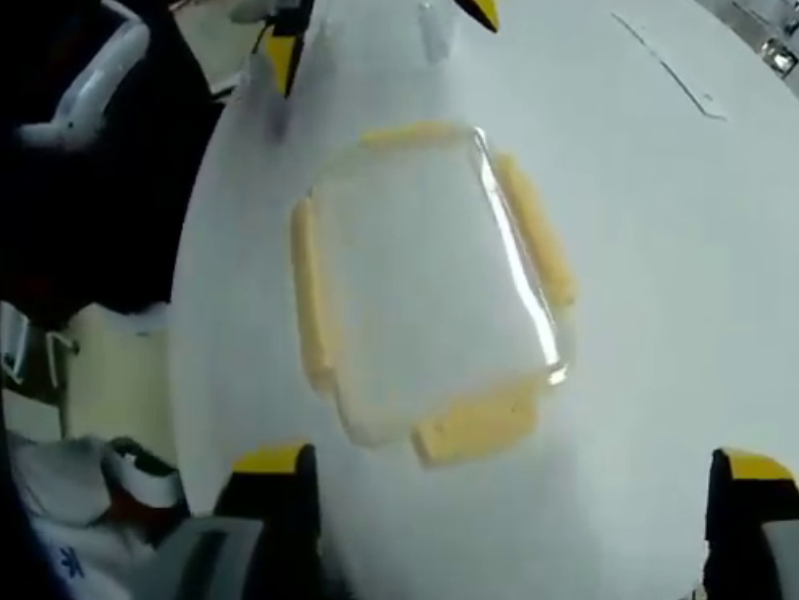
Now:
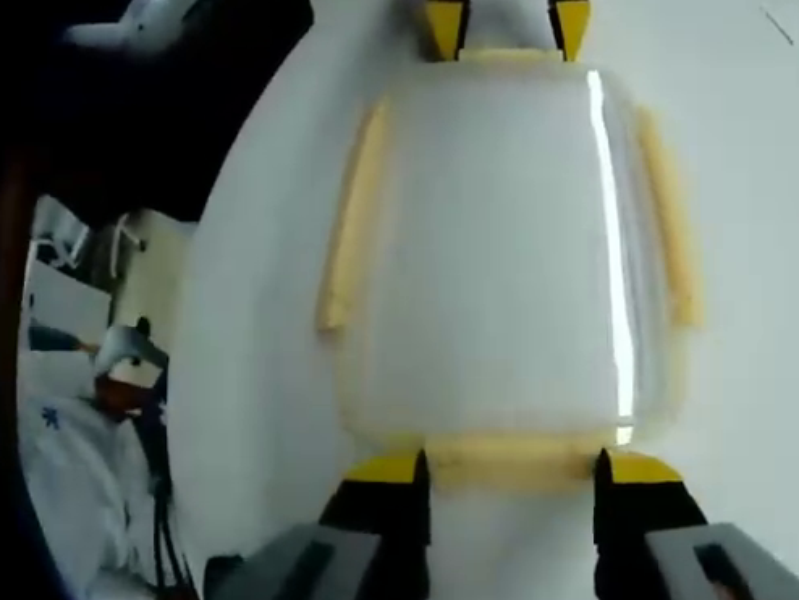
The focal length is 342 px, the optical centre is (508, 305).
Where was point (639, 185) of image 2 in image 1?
[509, 213]
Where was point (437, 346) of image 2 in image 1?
[400, 361]
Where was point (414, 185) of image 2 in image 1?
[351, 253]
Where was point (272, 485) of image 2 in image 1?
hidden
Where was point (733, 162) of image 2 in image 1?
[580, 171]
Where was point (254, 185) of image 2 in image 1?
[217, 278]
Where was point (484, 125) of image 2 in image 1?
[388, 196]
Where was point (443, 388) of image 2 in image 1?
[413, 388]
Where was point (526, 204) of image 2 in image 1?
[433, 249]
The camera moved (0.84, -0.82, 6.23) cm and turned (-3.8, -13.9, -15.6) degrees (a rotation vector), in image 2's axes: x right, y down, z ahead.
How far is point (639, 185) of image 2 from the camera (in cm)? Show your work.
In image 1: (509, 213)
Lens distortion: too large to triangulate
Depth by eye ≈ 14.9 cm
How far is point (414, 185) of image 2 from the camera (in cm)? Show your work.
In image 1: (351, 253)
Lens distortion: too large to triangulate
Depth by eye ≈ 15.0 cm
